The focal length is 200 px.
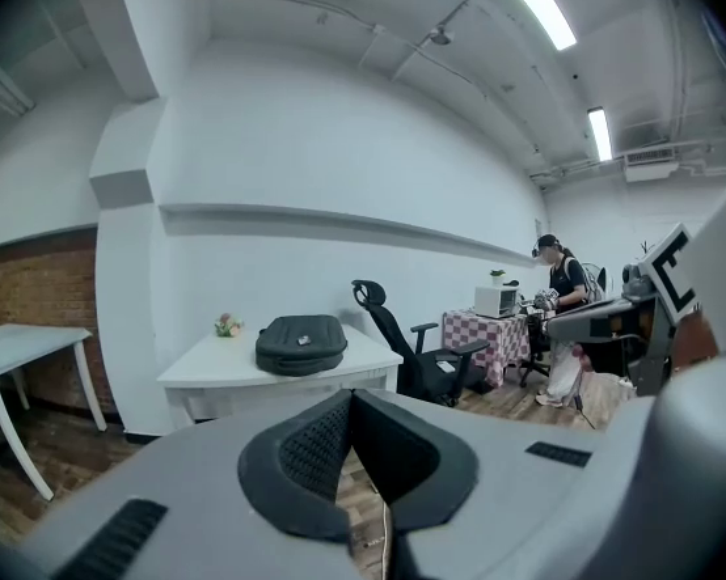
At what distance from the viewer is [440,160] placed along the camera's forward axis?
1.677m

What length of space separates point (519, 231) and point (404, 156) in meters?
2.296

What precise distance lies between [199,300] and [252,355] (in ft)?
2.292

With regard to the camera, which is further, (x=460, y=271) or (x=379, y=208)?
(x=460, y=271)

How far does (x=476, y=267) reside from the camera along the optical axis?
7.138ft

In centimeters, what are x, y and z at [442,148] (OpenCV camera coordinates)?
(81.3, -142.4, 169.5)

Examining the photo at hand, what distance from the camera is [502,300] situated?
4.957 feet

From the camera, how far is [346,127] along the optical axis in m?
1.219

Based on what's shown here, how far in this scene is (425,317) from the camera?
1.806 metres

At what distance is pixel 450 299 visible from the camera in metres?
1.963

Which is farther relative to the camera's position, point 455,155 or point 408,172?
point 455,155

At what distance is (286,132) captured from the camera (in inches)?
40.45

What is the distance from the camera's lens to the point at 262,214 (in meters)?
1.142

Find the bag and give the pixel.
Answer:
[303, 344]

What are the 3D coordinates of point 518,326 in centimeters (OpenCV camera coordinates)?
(141.3, 32.7, 154.5)

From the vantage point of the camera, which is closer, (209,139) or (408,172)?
(209,139)

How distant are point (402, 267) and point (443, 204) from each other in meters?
0.714

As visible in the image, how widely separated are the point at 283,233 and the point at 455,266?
66.19 inches
